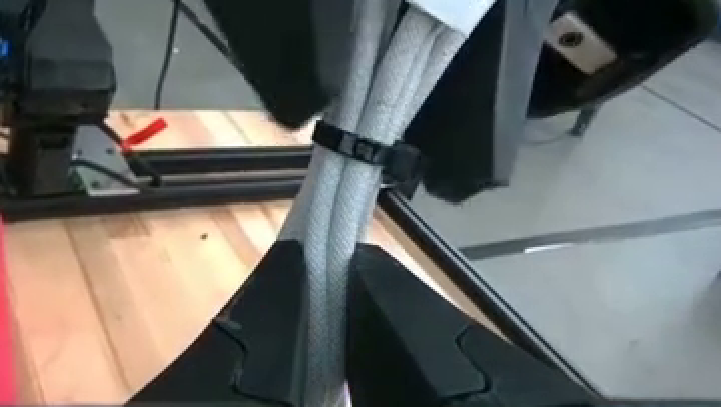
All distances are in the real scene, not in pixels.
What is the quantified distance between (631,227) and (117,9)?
272.5cm

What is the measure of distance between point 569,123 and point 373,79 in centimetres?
406.5

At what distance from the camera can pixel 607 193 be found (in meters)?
3.302

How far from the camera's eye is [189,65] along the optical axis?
2.973 meters

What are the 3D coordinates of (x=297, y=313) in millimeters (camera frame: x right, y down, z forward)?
(-8, 13, 79)

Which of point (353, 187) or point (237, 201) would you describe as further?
point (237, 201)

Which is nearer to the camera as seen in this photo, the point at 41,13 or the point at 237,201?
the point at 41,13

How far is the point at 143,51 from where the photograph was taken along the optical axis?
2928mm

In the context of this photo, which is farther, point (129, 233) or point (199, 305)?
point (129, 233)

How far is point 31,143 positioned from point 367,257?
48.3 centimetres

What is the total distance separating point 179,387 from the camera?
0.061 metres

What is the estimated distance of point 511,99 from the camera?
112mm

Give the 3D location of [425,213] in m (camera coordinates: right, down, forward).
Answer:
(0.243, 0.035, 2.612)

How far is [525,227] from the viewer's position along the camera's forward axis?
9.112ft

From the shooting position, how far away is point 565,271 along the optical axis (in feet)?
8.493

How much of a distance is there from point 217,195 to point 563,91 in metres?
0.484

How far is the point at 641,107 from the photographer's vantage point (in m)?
4.608

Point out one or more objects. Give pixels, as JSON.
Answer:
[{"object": "white coiled cable", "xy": [387, 49]}, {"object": "black band", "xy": [355, 147]}]
